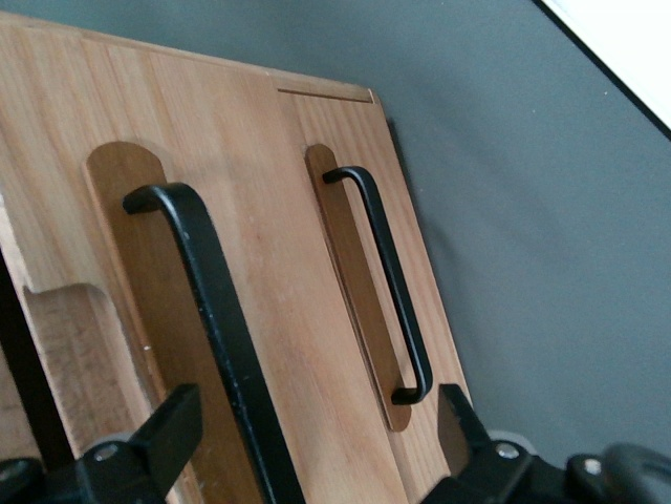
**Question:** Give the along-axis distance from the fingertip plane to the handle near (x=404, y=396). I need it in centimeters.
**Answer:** ~11.8 cm

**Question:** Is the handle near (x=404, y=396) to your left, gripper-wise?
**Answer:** nope

